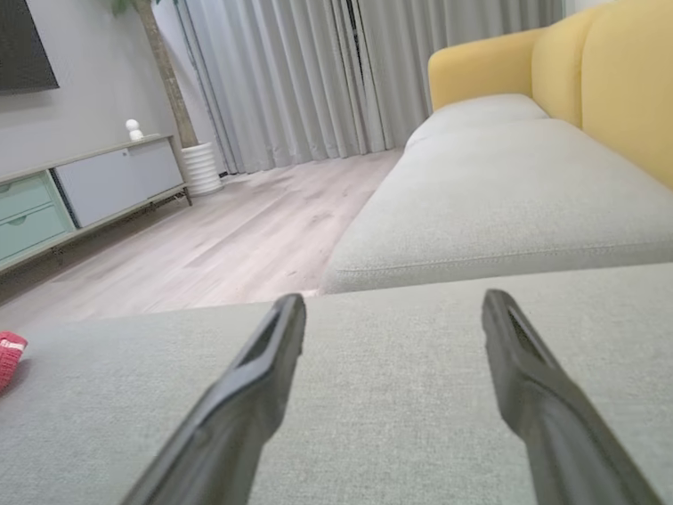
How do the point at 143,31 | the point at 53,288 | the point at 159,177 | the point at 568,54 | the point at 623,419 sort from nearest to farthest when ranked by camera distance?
the point at 623,419 < the point at 568,54 < the point at 53,288 < the point at 159,177 < the point at 143,31

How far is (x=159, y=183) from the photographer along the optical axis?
290.0cm

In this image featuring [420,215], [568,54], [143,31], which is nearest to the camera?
[420,215]

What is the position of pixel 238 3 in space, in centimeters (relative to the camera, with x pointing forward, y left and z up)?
(362.9, 77.1, 197.3)

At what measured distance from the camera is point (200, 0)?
3.70 metres

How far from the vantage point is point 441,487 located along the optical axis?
20.8 cm

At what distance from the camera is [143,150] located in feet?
9.18

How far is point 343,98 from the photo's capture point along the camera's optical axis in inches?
144.40

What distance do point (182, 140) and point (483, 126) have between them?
8.351ft

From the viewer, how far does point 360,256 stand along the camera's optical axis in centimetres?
64.6

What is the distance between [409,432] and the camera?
24.5cm

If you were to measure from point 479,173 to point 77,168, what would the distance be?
2.21 meters

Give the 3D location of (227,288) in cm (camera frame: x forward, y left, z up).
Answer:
(158.7, 37.9, -12.6)

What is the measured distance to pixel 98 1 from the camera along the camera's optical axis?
119.97 inches

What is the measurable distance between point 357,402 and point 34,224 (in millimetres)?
2315

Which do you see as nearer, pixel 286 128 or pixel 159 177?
pixel 159 177

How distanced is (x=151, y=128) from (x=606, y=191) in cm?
333.7

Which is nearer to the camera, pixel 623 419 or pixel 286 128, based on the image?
pixel 623 419

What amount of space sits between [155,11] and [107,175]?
1698 millimetres

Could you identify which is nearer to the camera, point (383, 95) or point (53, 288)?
point (53, 288)

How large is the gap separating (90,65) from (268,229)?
5.750ft

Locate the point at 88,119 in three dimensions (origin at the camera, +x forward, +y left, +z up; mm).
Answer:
(2875, 1510, 810)

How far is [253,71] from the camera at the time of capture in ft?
12.47
